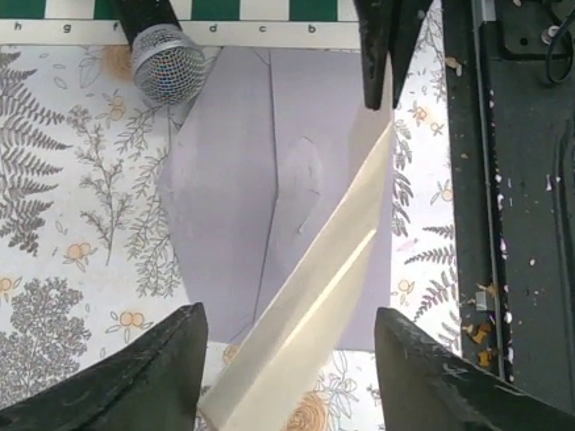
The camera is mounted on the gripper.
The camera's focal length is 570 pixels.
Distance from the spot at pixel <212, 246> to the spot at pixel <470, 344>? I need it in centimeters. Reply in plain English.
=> The segment joining the spot at pixel <470, 344> and the spot at pixel <212, 246> has a length of 19.7 cm.
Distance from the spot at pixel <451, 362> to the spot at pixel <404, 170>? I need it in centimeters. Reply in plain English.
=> The segment joining the spot at pixel <404, 170> and the spot at pixel <451, 362> has a length of 31.9 cm.
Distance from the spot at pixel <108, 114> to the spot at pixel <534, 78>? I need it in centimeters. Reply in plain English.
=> The segment joining the spot at pixel <534, 78> and the spot at pixel <108, 114> has a length of 31.7 cm.
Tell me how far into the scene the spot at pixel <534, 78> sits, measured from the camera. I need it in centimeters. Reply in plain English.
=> The camera is separated from the spot at pixel <534, 78> by 42.5 cm.
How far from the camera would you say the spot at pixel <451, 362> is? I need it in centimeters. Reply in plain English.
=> Looking through the camera, the spot at pixel <451, 362> is about 10.2 cm away.
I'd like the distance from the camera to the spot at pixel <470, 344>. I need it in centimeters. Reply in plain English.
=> Measured from the camera, the spot at pixel <470, 344> is 39.9 cm away.
